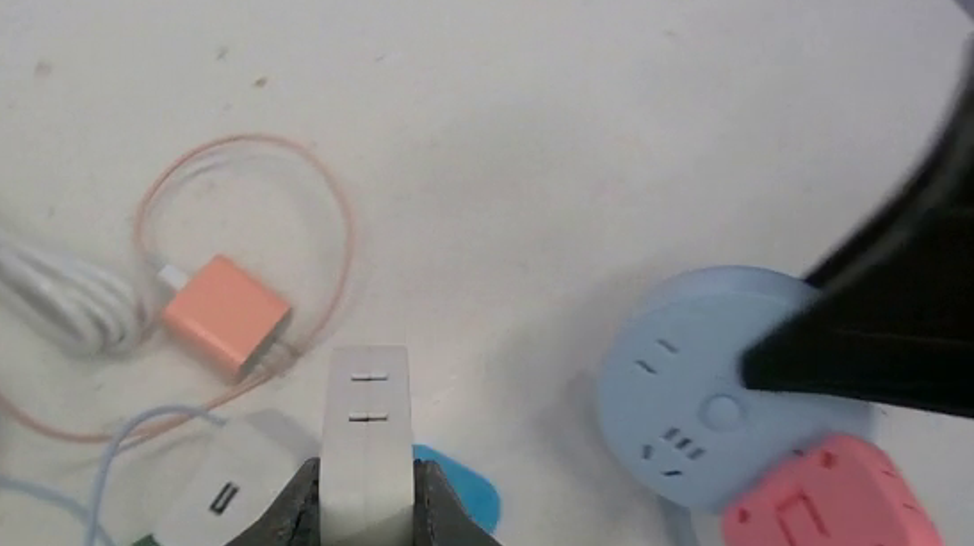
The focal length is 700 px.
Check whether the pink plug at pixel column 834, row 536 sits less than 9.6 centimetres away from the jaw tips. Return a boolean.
False
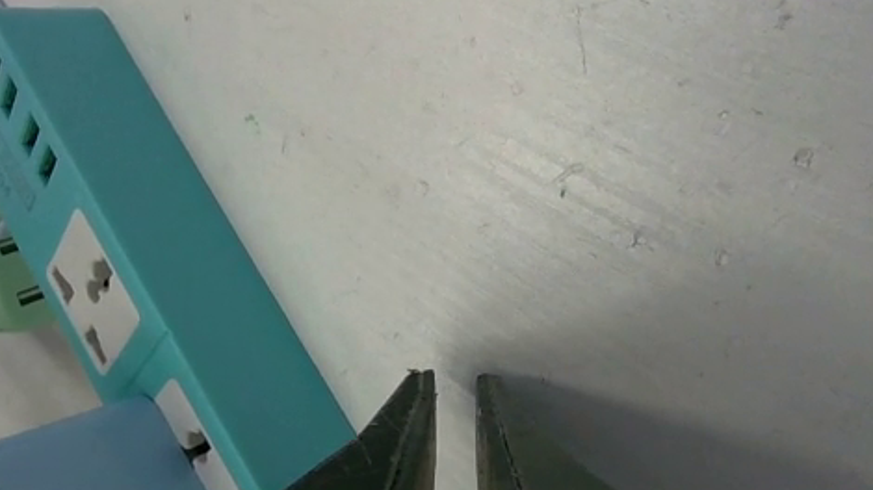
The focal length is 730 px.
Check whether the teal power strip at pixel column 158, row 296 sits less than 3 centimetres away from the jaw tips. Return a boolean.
False
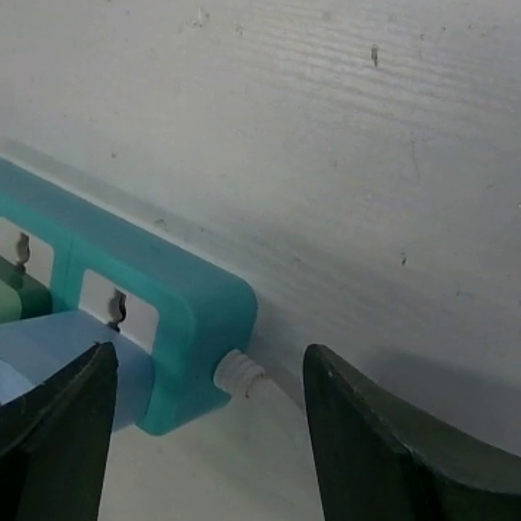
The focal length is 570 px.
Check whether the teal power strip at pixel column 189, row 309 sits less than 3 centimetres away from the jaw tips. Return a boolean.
True
